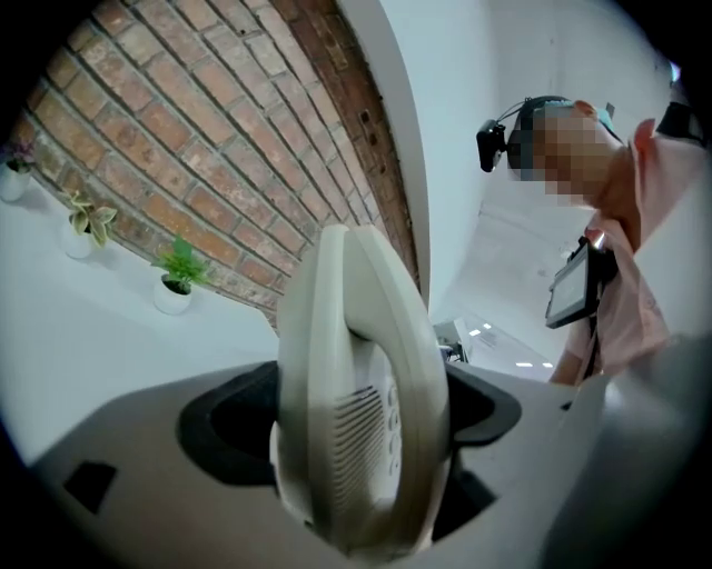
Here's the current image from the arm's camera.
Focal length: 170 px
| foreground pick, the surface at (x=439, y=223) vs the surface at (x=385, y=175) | surface at (x=385, y=175) |
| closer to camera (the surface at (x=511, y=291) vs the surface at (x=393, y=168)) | surface at (x=393, y=168) |
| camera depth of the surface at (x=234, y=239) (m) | 0.312 |
